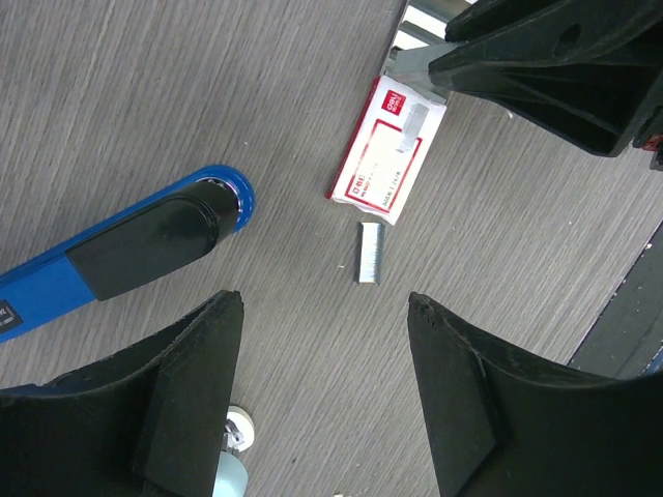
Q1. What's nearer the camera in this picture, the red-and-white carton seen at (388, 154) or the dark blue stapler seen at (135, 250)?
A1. The dark blue stapler

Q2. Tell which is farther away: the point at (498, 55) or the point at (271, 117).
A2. The point at (271, 117)

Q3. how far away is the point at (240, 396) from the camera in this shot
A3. Approximately 24.8 cm

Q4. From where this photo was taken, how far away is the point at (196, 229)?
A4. Approximately 15.4 cm

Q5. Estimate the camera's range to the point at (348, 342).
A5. Approximately 24.8 cm

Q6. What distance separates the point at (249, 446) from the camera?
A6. Approximately 25.8 cm

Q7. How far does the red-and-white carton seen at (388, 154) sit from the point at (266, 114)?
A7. Approximately 6.6 cm

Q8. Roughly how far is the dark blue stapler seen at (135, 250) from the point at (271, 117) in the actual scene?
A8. Approximately 9.7 cm

